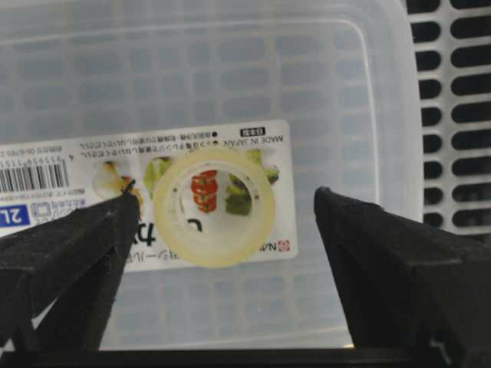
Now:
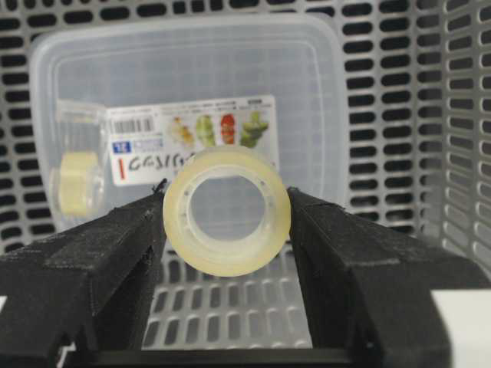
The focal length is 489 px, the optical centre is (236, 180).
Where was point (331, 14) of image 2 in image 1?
out of view
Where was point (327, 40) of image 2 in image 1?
[386, 16]
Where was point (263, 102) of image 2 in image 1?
[268, 132]
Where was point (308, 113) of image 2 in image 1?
[349, 152]
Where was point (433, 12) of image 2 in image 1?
out of view
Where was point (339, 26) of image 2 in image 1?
out of view
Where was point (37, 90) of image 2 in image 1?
out of view
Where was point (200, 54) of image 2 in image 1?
[150, 44]
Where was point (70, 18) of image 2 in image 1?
out of view
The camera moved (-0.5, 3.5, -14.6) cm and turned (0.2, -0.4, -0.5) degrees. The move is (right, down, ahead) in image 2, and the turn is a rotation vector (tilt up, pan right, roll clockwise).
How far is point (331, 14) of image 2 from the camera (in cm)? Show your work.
Match in image 1: out of view, so can't triangulate
Depth ≈ 38.6 cm
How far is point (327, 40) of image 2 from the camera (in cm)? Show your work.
Match in image 1: (386, 16)
Lens distortion: small
Without the rotation = (386, 16) rotated by (-0.2, 0.4, 0.5) degrees = (391, 19)
Parallax in x = 391 − 327 = 64 px
Pixels from centre = 391 − 236 = 155 px
Depth = (focal length × move right − pixels from centre × move ahead) / parallax = (489 × (-0.5) − 155 × (-14.6)) / 64 = (-244.5 − (-2263)) / 64 = 2018.5 / 64 = 31.5 cm
